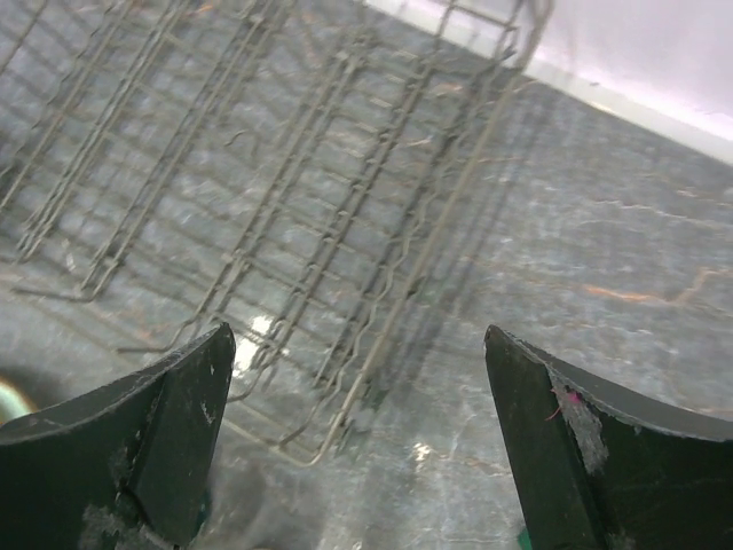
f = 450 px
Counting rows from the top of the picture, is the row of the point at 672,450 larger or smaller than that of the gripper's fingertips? Larger.
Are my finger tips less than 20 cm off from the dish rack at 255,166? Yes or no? No.
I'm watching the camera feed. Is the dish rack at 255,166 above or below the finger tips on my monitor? Above.
